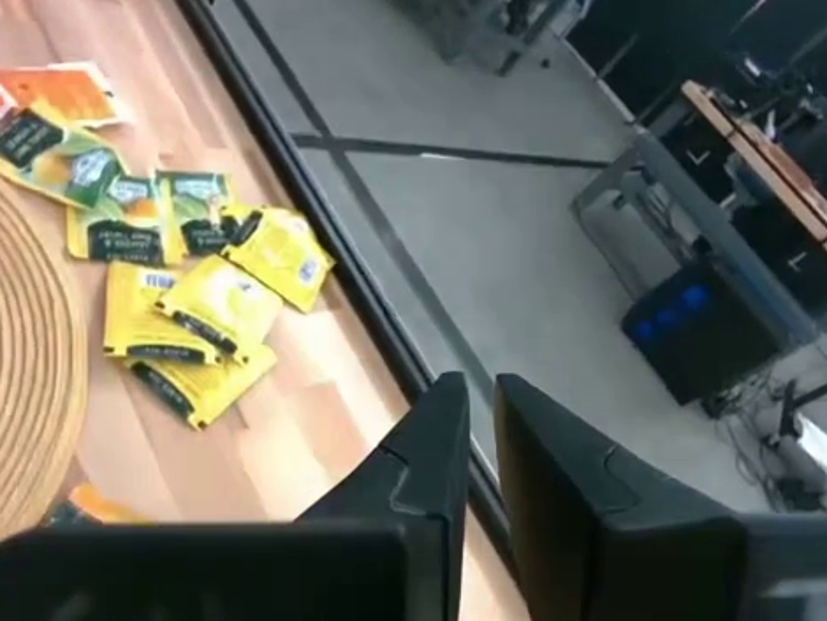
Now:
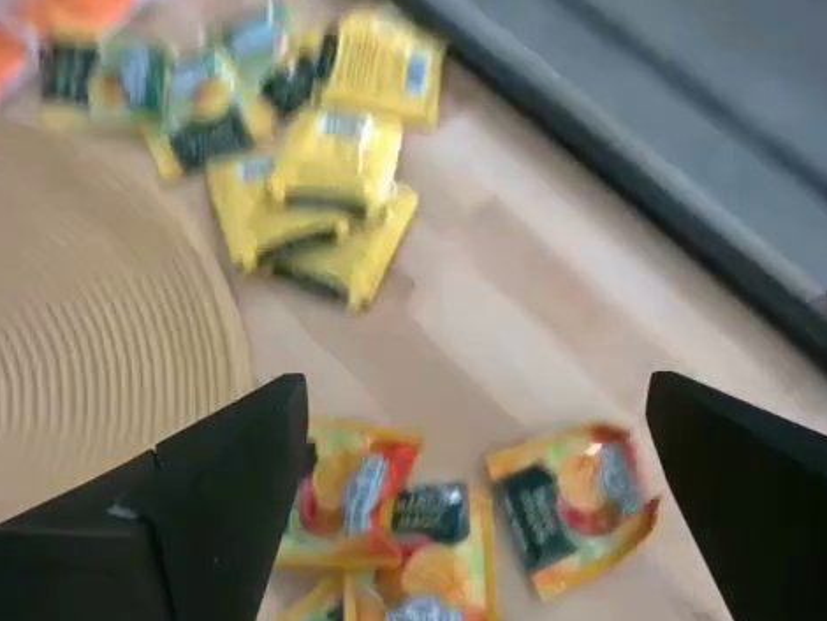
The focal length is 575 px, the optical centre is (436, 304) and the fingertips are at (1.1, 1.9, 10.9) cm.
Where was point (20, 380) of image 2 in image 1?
out of view
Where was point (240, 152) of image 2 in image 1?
[147, 263]
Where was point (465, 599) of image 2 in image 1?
out of view
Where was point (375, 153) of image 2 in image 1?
[255, 313]
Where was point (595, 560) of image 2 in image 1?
out of view
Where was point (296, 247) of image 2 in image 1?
[166, 352]
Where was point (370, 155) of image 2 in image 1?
[251, 312]
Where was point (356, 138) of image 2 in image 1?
[245, 295]
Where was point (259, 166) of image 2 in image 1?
[160, 280]
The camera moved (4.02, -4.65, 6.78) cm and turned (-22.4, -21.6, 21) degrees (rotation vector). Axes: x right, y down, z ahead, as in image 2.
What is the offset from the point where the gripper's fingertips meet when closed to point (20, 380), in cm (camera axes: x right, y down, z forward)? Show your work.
In image 1: out of view, so can't triangulate
Estimated depth ≈ 26.2 cm
Right of the camera ≈ -19.2 cm
Down from the camera ≈ 3.5 cm
From the fingertips = (right, down, depth) - fingertips = (-19.2, 3.5, 26.2) - (1.1, 1.9, 10.9) = (-20.3, 1.6, 15.3) cm
Between the fingers? no
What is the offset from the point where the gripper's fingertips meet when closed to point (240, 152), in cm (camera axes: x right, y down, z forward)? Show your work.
In image 1: (147, 263)
Lens distortion: small
Without the rotation = (147, 263) rotated by (22.4, 21.6, -21) degrees = (335, 109)
Shift in x = 335 - 240 = 95 px
Pixels from centre = 335 - 436 = -101 px
Depth = (focal length · move right - pixels from centre · move ahead) / shift = (575 · 4.02 - (-101) · 6.78) / 95 = (2311.5 - (-684.78)) / 95 = 2996.28 / 95 = 31.5 cm
Right of the camera = (x - centre x) · depth / focal length = (240 - 436) · 31.5 / 575 = -10.7 cm
Down from the camera = (y - centre y) · depth / focal length = (152 - 304) · 31.5 / 575 = -8.3 cm
From the fingertips = (right, down, depth) - fingertips = (-10.7, -8.3, 31.5) - (1.1, 1.9, 10.9) = (-11.8, -10.2, 20.6) cm
Between the fingers? no
